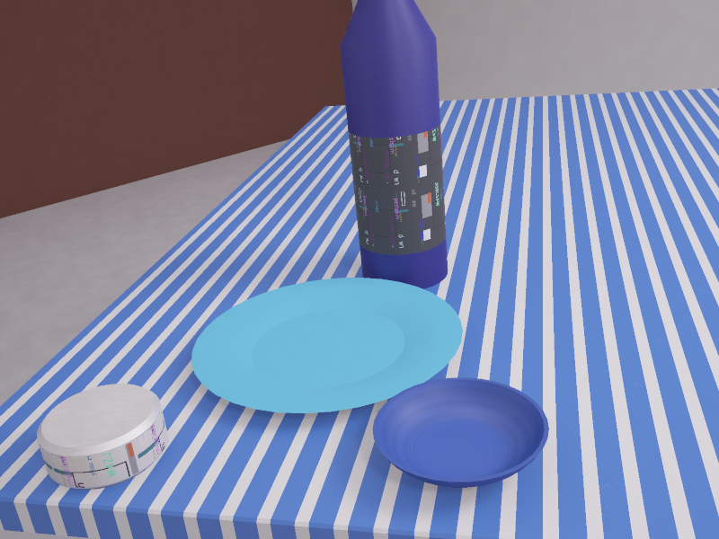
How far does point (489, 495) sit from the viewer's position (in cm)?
48.3

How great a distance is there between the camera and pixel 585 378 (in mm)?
592

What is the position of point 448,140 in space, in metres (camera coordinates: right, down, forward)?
(0.145, -0.209, 1.253)

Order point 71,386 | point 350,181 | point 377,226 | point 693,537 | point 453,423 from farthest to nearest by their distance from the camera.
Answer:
point 350,181
point 377,226
point 71,386
point 453,423
point 693,537

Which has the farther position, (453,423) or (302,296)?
(302,296)

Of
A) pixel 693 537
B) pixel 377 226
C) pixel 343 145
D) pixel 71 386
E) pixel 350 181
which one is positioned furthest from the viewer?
pixel 343 145

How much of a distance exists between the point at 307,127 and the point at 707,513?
3.604 ft

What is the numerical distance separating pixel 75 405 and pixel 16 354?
6.650ft

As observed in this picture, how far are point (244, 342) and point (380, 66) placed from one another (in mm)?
269

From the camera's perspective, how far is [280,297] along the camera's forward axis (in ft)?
2.440

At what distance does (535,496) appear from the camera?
0.479m

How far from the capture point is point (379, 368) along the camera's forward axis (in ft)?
2.049

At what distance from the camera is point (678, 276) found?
735mm

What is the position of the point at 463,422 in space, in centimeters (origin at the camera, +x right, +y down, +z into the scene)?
(7.4, 10.9, 54.8)

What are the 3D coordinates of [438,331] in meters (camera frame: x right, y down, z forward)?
(0.067, 0.053, 0.655)

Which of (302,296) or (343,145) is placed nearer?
(302,296)

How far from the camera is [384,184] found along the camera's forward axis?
0.716 meters

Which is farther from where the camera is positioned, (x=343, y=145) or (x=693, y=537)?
(x=343, y=145)

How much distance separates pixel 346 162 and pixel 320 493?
0.760 metres

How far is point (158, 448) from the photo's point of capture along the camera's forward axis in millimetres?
543

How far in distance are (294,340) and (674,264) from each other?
0.381 metres

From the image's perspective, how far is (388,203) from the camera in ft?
2.369

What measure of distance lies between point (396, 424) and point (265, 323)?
21.2cm
